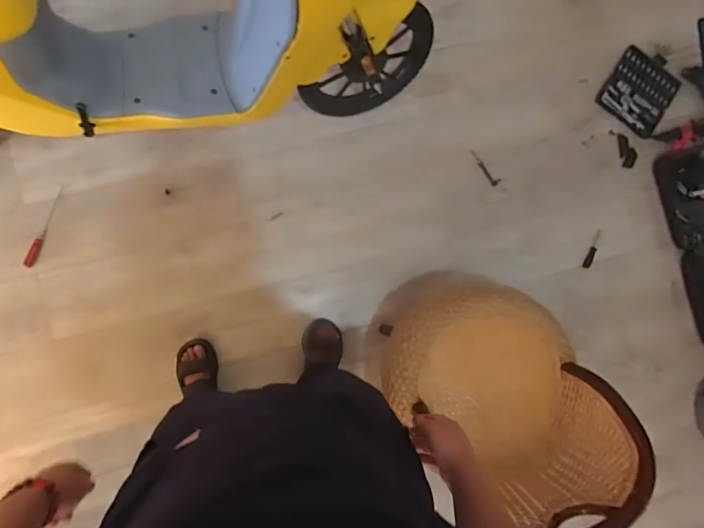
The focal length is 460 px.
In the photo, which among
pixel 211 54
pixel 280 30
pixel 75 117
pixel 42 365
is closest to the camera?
pixel 280 30

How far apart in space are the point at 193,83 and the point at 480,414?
42.16 inches

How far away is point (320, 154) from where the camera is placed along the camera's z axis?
1387 millimetres

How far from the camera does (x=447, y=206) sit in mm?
1536

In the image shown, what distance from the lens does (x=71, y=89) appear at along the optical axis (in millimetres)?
968

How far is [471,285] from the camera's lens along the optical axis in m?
1.253

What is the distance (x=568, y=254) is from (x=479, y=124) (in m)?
0.526

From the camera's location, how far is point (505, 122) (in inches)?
58.83

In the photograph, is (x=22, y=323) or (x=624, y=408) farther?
(x=22, y=323)

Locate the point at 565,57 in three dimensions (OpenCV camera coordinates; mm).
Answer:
(679, -661, 1519)

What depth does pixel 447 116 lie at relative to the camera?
4.816 ft

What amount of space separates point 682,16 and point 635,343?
3.573ft

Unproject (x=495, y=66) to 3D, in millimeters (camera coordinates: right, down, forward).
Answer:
(460, -636, 1518)

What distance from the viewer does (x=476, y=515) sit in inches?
21.88

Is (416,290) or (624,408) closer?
(624,408)

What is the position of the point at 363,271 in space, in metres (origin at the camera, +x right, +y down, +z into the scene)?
(0.036, 0.025, 1.516)

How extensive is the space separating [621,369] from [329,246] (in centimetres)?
107.2

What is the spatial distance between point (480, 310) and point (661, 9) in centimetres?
121.5

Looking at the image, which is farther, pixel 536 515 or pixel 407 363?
pixel 407 363

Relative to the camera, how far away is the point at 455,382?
1.166 metres

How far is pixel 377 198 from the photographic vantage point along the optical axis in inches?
58.09

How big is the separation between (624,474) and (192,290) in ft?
3.782

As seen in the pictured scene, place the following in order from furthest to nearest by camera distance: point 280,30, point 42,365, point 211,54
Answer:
point 42,365 → point 211,54 → point 280,30
